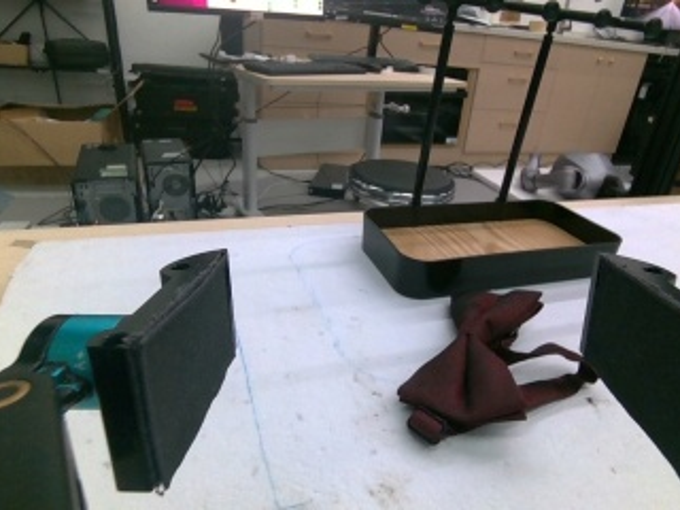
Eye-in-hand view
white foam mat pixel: (338, 351)
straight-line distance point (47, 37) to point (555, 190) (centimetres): 290
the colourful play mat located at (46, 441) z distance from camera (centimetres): not found
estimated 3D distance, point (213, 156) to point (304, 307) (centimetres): 261
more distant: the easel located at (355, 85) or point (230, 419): not in the image
